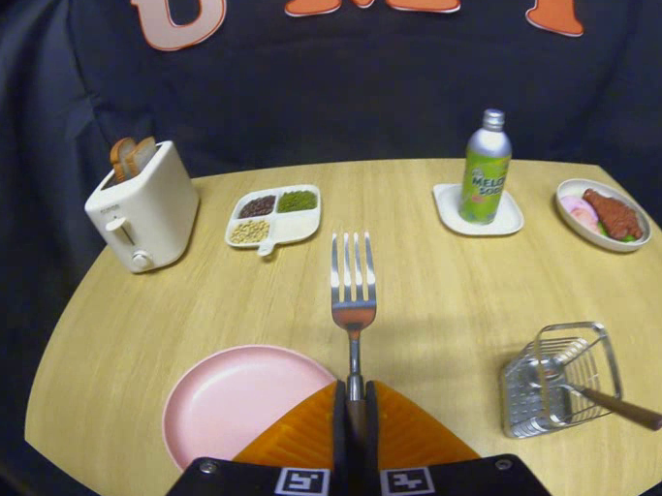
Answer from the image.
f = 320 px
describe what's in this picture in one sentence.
a gripper holds a fork over a light wooden table with a pink plate, a white toaster with bread, a sectioned dish of beans or grains, a green bottle on a small white dish, a bowl of food and a wire basket.
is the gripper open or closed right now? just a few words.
closed around a fork
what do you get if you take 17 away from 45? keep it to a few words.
you get 28
Give me the depth of the pink plate seen at (232, 398). I need it in cm.
29.4
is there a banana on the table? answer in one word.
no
